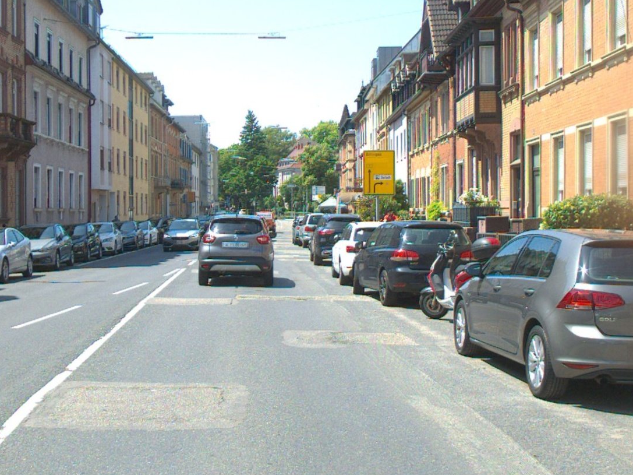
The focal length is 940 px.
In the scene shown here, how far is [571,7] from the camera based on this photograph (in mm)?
24361

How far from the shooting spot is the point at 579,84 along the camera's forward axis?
23710mm

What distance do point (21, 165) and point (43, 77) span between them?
15.8ft

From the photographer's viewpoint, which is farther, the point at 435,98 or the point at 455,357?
the point at 435,98

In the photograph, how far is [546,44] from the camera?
2655cm

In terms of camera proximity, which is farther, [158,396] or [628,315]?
[158,396]

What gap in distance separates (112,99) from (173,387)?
52350 millimetres

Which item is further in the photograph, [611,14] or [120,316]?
[611,14]

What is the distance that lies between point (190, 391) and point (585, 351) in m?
3.54

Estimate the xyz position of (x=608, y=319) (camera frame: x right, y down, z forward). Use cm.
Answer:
(237, 64, 788)

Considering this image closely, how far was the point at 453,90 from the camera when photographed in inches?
1624

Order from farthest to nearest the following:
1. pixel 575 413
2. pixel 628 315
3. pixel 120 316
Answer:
pixel 120 316
pixel 575 413
pixel 628 315

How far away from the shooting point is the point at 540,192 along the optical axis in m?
27.4

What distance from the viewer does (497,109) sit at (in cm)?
3254

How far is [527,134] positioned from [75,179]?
29.2 meters

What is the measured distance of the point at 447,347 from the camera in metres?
12.3

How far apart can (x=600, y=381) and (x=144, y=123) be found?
240 ft

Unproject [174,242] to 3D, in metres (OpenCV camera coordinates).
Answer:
(-6.70, 0.21, 44.21)

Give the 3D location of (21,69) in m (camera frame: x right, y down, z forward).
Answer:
(-12.82, -6.98, 39.96)

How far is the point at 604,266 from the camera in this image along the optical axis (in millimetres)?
9210

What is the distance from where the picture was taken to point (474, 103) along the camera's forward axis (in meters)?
32.6

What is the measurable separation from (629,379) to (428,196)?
4316 cm

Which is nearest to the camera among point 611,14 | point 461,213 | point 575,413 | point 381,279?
point 575,413
